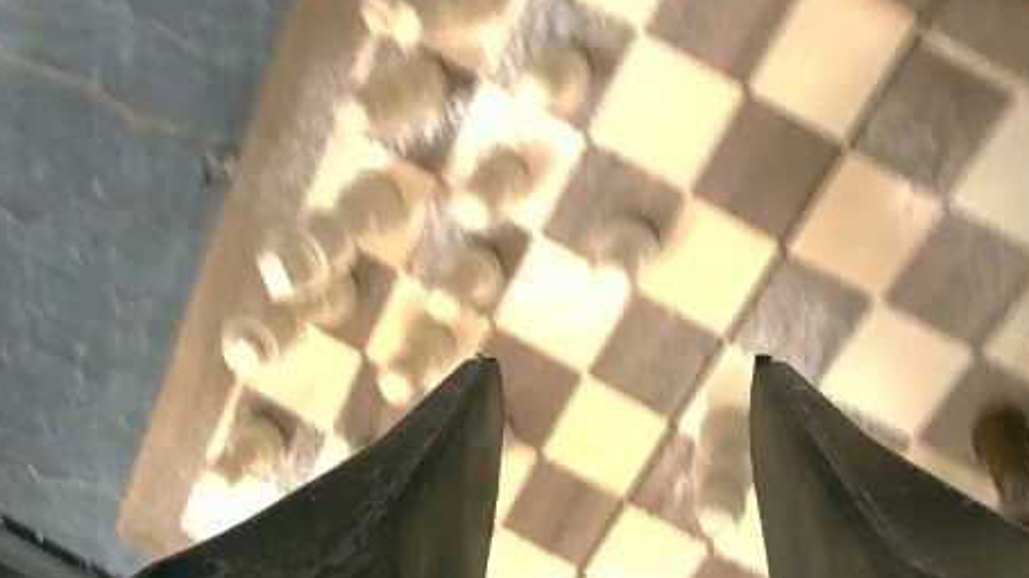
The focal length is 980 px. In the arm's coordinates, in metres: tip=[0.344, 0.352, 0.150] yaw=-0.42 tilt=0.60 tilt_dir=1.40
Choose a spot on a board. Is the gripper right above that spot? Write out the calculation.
Board: at (678, 130)
Where the gripper would land: (700, 205)
Error right in the image ≈ -0.006 m
Error up in the image ≈ 0.020 m
Image right, in the arm's axes = (cos(yaw), sin(yaw)) = (cos(-0.42), sin(-0.42)) = (0.913, -0.408)
Image up, in the arm's axes = (-sin(yaw), cos(yaw)) = (0.408, 0.913)
Move = error right · image right + error up · image up = -0.006 · (0.913, -0.408) + 0.020 · (0.408, 0.913) = (0.003, 0.021) m
New position = tip + move = (0.344, 0.352) + (0.003, 0.021) = (0.347, 0.373) m
Length of the move = √(0.003² + 0.021²) = 0.021 m
Lined up (within 0.02 m)? 0.021 ≥ 0.02, so no
